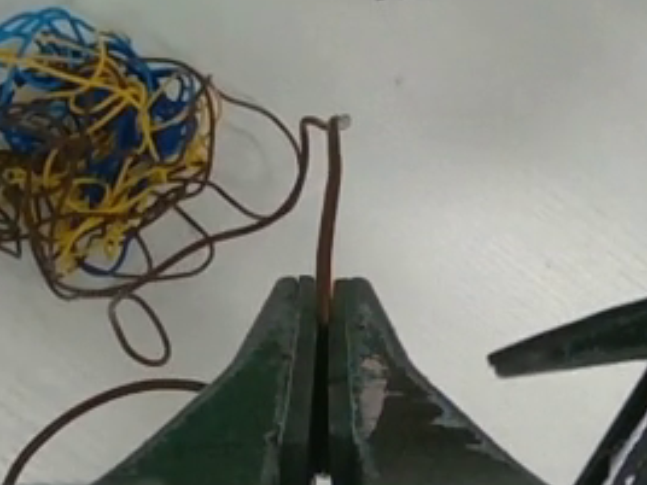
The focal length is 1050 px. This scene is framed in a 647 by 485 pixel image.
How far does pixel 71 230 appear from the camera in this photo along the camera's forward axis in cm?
35.0

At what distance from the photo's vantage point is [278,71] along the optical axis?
1.323ft

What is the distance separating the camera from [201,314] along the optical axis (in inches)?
15.56

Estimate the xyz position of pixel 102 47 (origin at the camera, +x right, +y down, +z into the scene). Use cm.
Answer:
(-7.5, -6.7, 35.1)

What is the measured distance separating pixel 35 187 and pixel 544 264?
0.658 ft

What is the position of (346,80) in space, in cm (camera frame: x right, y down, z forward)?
(0.9, -6.4, 40.8)

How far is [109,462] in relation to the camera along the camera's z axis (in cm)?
38.8

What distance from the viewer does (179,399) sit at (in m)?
0.393

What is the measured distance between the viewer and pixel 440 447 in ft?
0.280

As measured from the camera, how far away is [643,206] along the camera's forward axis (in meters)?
0.429

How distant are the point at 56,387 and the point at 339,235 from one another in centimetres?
11.9

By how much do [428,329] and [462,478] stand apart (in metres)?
0.334

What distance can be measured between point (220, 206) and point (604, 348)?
0.772 ft

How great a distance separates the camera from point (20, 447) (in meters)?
0.382

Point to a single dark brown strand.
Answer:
(329,208)
